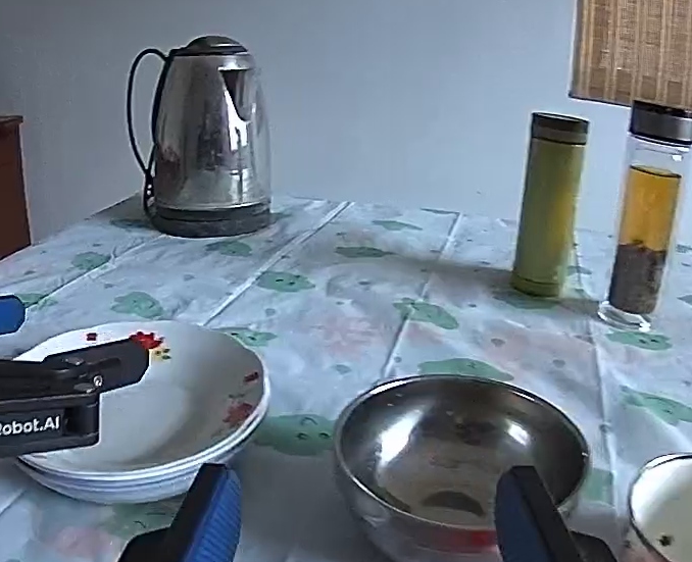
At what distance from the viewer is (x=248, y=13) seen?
1948mm

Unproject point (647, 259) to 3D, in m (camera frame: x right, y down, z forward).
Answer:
(0.285, -0.023, 0.546)

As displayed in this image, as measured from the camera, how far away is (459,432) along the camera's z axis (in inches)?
13.31

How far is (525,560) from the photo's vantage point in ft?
0.321

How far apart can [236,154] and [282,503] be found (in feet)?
1.738

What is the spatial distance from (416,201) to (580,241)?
1220 mm

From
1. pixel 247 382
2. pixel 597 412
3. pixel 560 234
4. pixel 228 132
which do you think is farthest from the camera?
pixel 228 132

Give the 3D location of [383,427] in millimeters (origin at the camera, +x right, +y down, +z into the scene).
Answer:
(20, 80, 336)

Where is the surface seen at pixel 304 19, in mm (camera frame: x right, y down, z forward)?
(-136, -846, 1903)

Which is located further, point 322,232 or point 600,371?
point 322,232

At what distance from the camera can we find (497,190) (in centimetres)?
193.0

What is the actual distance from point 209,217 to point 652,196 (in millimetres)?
513

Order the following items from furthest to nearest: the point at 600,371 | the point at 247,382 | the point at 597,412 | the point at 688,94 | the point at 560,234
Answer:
the point at 688,94 > the point at 560,234 > the point at 600,371 > the point at 597,412 > the point at 247,382

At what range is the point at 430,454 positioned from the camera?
33.5cm

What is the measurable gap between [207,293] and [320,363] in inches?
6.98

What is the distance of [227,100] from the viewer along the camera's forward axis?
73.9 cm

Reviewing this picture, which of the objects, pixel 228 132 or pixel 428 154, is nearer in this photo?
pixel 228 132

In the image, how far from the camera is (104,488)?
0.294m

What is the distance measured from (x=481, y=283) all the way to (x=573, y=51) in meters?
1.394

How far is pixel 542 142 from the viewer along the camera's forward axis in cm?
59.1

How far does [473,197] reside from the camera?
1.959 metres

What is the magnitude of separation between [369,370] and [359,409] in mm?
147
